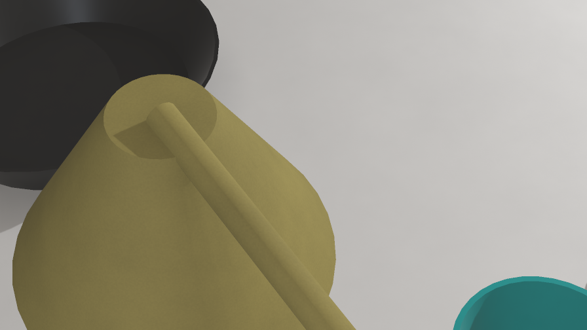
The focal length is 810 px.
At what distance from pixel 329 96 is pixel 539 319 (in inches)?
10.61

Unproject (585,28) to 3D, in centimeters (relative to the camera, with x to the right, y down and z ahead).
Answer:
(24.5, -11.5, 67.8)

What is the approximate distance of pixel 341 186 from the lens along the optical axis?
56.4cm

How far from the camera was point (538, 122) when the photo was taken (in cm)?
60.3

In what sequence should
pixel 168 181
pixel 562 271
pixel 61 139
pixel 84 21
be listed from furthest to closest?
pixel 84 21, pixel 61 139, pixel 562 271, pixel 168 181

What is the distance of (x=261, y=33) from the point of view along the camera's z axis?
68.4 cm

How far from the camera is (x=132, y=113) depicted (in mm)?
287

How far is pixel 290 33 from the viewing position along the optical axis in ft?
2.240

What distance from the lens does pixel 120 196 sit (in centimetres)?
28.3

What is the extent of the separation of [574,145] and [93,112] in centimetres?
35.8

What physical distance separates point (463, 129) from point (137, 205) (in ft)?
1.205

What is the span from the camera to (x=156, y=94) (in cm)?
29.3

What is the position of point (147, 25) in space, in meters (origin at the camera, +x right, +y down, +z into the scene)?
(-0.124, -0.117, 0.681)

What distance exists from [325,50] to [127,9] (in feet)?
0.565

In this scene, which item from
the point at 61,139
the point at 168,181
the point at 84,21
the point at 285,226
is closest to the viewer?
the point at 168,181

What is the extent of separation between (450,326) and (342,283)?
0.071 m

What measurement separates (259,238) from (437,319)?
0.862ft

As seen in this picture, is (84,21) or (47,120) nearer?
(47,120)

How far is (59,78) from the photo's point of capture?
0.644 metres

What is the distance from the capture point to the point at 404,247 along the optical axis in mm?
527

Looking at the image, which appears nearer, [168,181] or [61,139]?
[168,181]

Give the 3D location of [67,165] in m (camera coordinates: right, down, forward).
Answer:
(-0.088, 0.000, 0.313)
